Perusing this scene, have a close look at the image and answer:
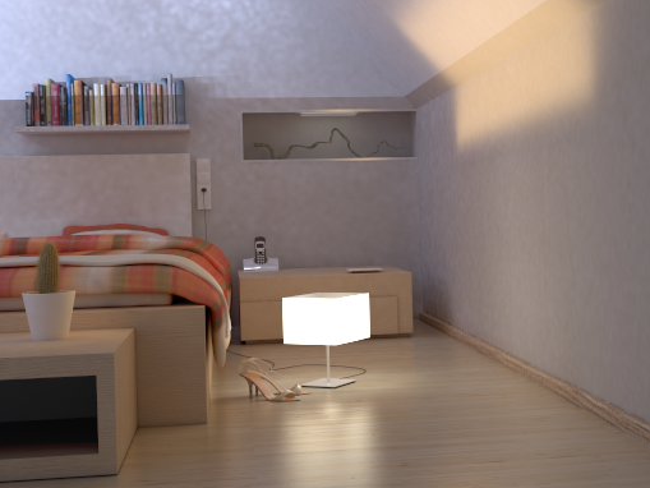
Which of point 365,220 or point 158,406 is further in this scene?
point 365,220

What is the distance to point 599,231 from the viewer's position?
3366 millimetres

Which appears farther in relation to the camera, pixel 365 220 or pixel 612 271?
pixel 365 220

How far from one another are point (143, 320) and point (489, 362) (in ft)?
5.61

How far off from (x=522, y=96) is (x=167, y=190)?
275cm

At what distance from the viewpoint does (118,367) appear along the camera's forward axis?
9.77 feet

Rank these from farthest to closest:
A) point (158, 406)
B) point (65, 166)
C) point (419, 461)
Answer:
1. point (65, 166)
2. point (158, 406)
3. point (419, 461)

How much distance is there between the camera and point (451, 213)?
566 cm

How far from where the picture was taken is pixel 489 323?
16.0 ft

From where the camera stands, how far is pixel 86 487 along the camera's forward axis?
278 cm

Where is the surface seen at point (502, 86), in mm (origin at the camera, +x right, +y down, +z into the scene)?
(716, -637, 4521)

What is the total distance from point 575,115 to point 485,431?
106cm

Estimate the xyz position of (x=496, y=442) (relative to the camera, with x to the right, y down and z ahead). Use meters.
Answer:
(0.47, 0.54, 3.07)

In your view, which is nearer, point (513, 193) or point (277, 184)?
point (513, 193)

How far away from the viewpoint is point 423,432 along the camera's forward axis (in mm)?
3259

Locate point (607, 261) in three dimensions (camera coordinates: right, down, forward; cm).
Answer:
(84, 5, 330)

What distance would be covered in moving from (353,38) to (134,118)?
4.28ft

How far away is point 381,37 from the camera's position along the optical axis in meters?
5.90

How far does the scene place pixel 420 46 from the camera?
5.39 m

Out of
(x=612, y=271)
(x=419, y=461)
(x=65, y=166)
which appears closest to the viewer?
(x=419, y=461)

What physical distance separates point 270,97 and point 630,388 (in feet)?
12.5

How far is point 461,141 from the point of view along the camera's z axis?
536 cm

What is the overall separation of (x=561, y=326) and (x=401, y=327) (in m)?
1.95
